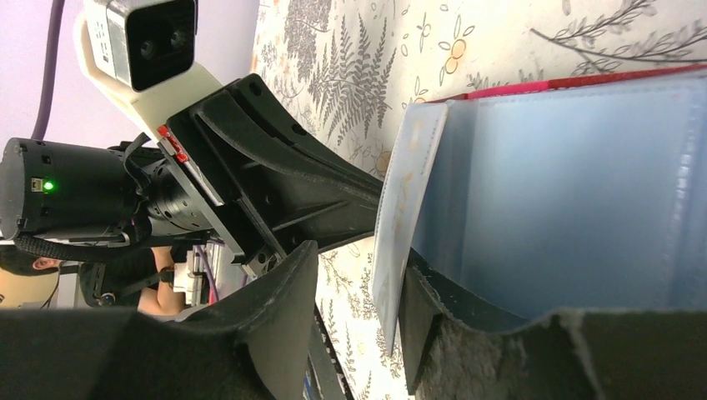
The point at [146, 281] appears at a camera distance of 138.7 centimeters.
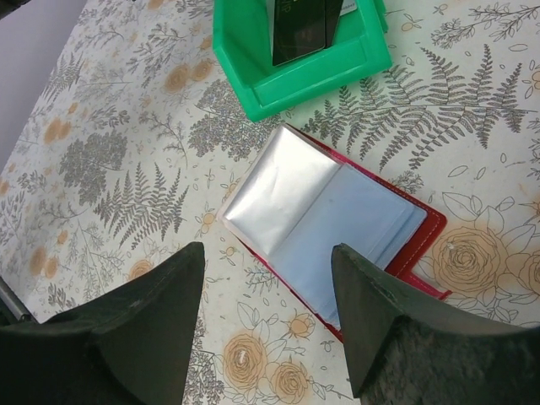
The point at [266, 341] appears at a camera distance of 26.9 centimeters.
